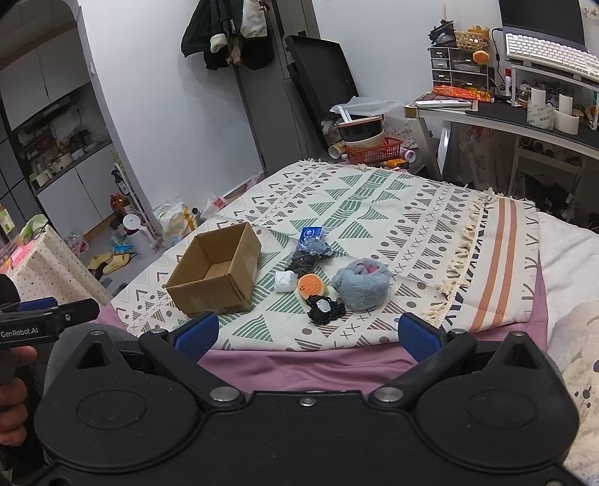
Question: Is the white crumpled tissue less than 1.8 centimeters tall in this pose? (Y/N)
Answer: N

